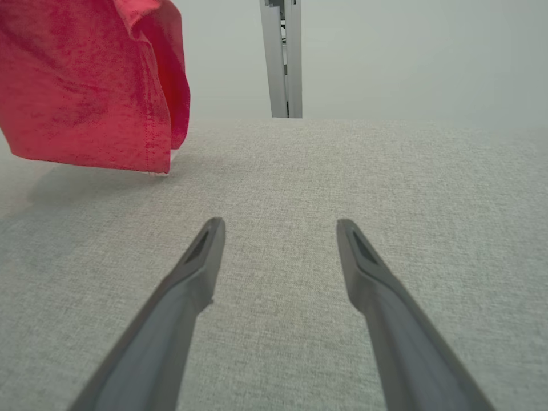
[request] Need the farther of point <290, 137> and point <268, 195> from the camera.
[reply] point <290, 137>
[request] Report the depth value at point <64, 274>. [centimetres] Just the number.
[reply] 18.7
[request] Point <128, 291> vs point <345, 116>: is the first one farther from the camera?
[reply] No
[request] Work out how far point <79, 301> is from the camera's viewpoint. [centimetres] Just the number.
[reply] 17.0
[request] Roughly how far is point <345, 116> from point <268, 195> in the actual scene? [centimetres] Just the number.
[reply] 47.9
[request] what depth is point <200, 279> at
[centimetres] Just the number.
[reply] 8.0
